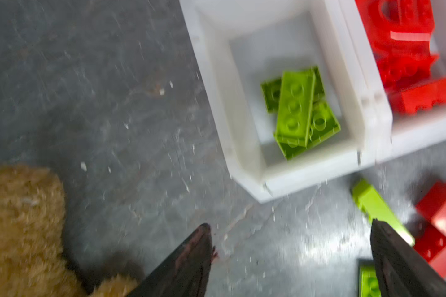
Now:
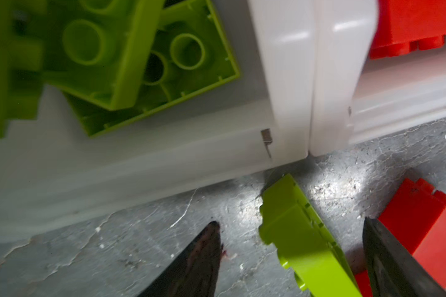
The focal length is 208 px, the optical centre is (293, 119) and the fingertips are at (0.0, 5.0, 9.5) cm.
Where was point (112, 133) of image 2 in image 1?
[293, 159]
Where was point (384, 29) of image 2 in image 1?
[401, 106]
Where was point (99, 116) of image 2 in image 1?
[290, 151]
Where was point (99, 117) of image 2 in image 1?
[290, 152]
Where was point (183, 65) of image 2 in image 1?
[318, 128]
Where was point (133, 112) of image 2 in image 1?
[300, 150]
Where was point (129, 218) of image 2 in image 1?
[287, 203]
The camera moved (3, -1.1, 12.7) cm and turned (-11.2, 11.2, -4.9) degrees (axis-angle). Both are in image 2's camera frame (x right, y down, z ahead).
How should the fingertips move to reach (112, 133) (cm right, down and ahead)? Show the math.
Same point in image 1: (293, 159)
Lens distortion: small
Without the rotation = (293, 159) rotated by (11.2, -11.2, 4.9) degrees = (250, 116)
Disparity in x = 250 - 112 = 138 px
Pixels from centre = 250 - 293 = -43 px
Depth = (focal length * move right - pixels from centre * move ahead) / disparity = (208 * 3 - (-43) * 12.7) / 138 = (624 - (-546.1)) / 138 = 1170.1 / 138 = 8.5 cm
Right of the camera = (x - centre x) * depth / focal length = (112 - 293) * 8.5 / 208 = -7.4 cm
Down from the camera = (y - centre y) * depth / focal length = (133 - 119) * 8.5 / 208 = 0.6 cm
Offset = (right, down, depth) - fingertips = (-7.4, 0.6, 8.5) - (0.0, 5.0, 9.5) = (-7.4, -4.4, -1.0) cm
If I closed now, would that point be between the fingertips? no
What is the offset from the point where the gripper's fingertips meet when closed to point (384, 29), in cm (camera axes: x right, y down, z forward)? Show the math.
Same point in image 1: (401, 106)
Lens distortion: small, but non-square pixels can throw off triangulation
Depth by eye ~ 8.3 cm
Right of the camera ~ 3.6 cm
Down from the camera ~ -3.4 cm
Offset = (right, down, depth) - fingertips = (3.6, -3.4, 8.3) - (0.0, 5.0, 9.5) = (3.6, -8.4, -1.2) cm
If I closed now, would that point be between the fingertips? no
